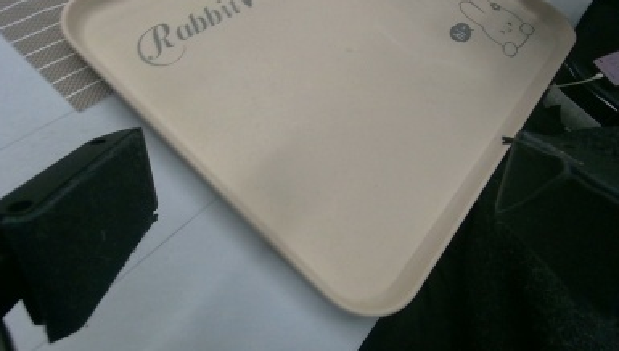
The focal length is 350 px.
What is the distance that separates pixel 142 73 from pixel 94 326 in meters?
0.143

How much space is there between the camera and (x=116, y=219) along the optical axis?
0.241 ft

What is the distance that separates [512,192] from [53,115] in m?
0.219

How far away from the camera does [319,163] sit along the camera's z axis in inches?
8.44

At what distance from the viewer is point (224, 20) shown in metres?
0.248

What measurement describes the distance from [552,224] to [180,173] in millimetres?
171

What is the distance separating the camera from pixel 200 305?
16.5cm

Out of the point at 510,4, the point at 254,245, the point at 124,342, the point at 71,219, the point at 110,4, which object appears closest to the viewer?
the point at 71,219

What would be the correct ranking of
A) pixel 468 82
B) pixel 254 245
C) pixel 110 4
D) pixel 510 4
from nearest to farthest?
pixel 254 245 < pixel 110 4 < pixel 468 82 < pixel 510 4

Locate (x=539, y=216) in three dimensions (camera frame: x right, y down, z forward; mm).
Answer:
(49, 9, 75)

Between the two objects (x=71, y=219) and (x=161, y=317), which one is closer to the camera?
(x=71, y=219)

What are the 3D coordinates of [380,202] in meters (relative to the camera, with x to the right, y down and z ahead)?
(0.043, 0.016, 0.213)

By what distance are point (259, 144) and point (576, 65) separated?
87.1 cm

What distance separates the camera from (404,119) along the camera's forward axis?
0.249 meters

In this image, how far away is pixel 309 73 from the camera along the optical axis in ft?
0.806

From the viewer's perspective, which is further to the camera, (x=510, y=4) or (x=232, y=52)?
(x=510, y=4)

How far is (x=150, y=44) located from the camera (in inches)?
8.76

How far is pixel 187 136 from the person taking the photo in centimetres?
20.0

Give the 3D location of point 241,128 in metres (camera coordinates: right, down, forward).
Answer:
(-0.041, -0.029, 0.212)

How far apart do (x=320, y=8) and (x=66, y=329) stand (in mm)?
276

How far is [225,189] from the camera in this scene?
0.186m

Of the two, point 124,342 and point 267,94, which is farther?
point 267,94

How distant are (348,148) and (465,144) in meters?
0.092
